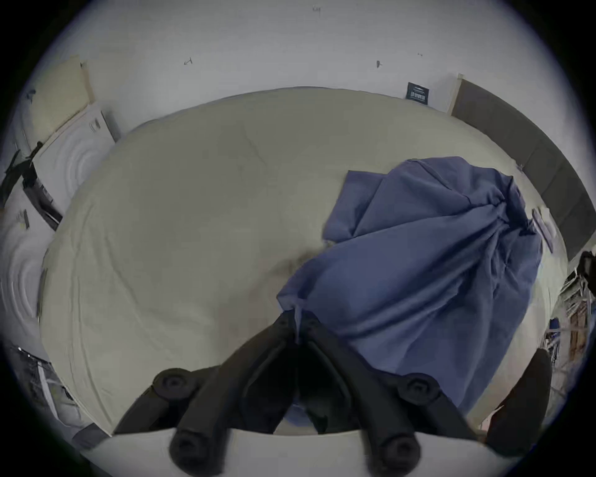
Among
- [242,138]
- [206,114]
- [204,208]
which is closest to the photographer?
[204,208]

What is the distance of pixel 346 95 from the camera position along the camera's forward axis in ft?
1.819

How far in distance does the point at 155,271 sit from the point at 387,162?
34.1 centimetres

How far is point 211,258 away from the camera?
0.154 metres

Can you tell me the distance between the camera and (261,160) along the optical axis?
235 millimetres

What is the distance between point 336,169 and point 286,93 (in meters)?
0.622

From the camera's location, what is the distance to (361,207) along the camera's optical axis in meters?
0.180

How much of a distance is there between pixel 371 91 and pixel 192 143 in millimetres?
958

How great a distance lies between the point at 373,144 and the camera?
0.268 m

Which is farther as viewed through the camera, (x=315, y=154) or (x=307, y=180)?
(x=315, y=154)

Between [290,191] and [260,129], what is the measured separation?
8.15 inches

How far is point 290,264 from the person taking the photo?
150mm

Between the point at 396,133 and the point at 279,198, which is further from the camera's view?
the point at 396,133

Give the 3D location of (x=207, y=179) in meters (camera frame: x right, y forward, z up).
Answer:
(-0.128, 0.217, 0.084)

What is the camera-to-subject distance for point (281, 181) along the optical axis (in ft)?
0.675

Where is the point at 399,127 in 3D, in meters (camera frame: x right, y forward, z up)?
(0.253, 0.338, 0.282)

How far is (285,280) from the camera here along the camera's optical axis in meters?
0.144

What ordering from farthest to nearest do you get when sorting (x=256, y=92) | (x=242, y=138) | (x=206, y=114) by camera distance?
1. (x=256, y=92)
2. (x=206, y=114)
3. (x=242, y=138)

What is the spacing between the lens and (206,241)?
163 millimetres

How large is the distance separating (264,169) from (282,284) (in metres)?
0.156

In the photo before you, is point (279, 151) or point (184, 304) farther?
point (279, 151)

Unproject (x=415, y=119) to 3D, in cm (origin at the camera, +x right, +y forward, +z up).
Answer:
(39.3, 41.4, 40.2)

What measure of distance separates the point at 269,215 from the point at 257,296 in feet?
0.270
